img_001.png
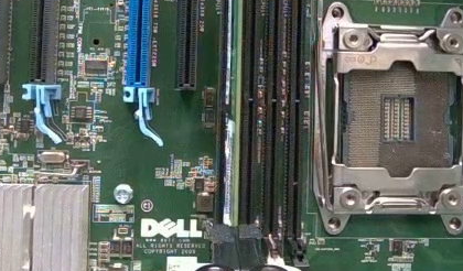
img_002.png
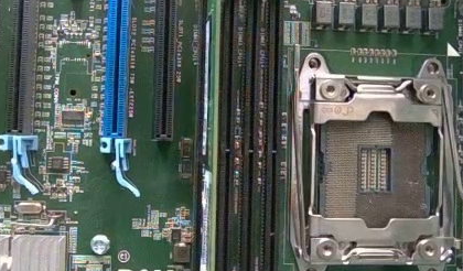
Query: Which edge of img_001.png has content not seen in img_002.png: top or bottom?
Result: bottom
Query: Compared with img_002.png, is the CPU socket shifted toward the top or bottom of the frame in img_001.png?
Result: top
